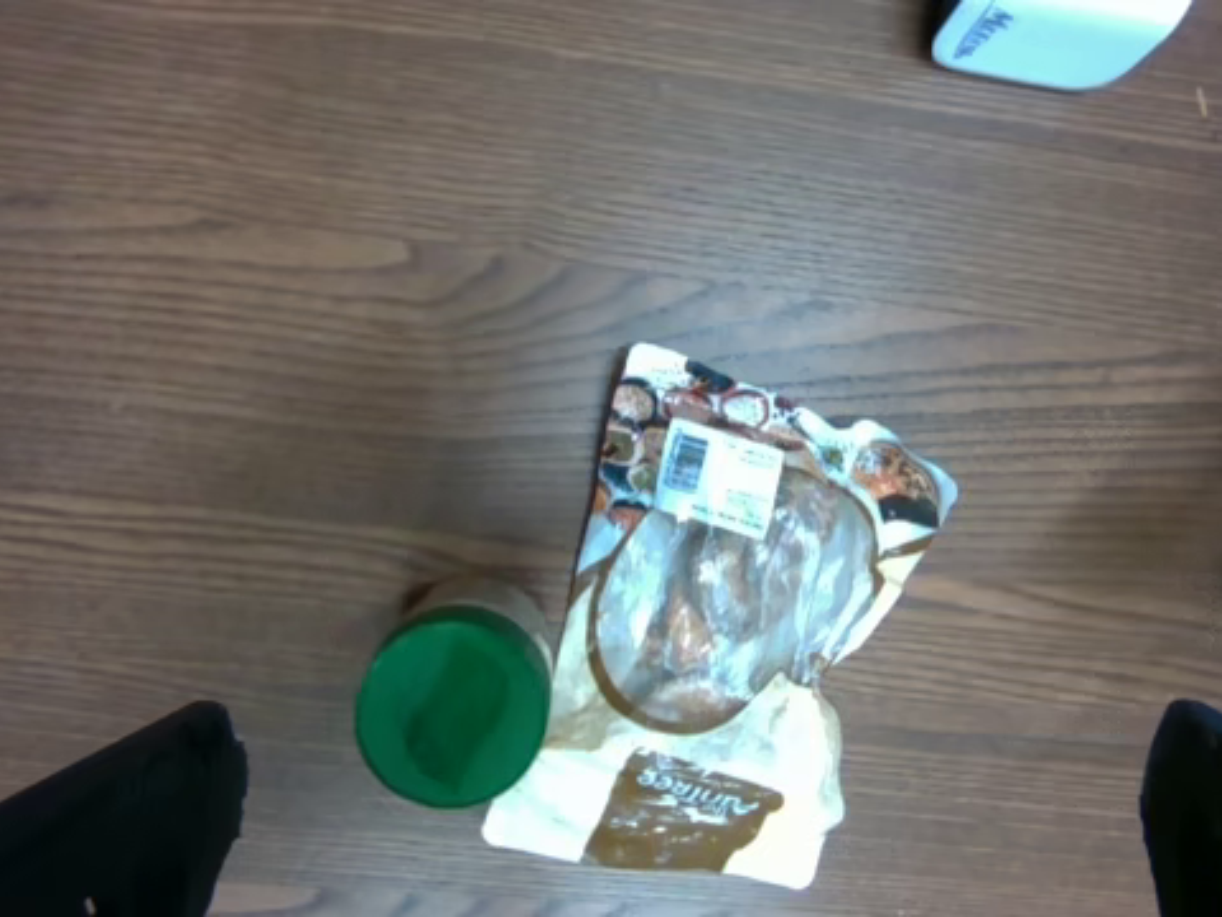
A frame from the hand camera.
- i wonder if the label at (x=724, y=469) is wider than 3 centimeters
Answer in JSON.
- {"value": true}
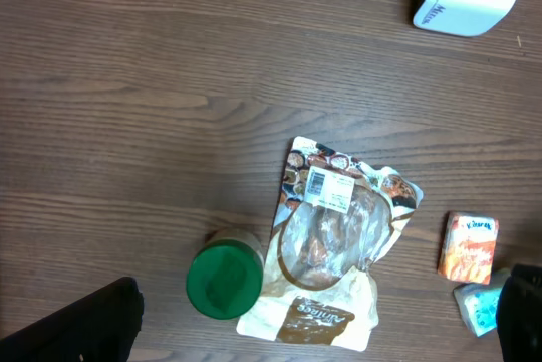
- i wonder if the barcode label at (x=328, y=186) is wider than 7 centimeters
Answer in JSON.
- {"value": false}
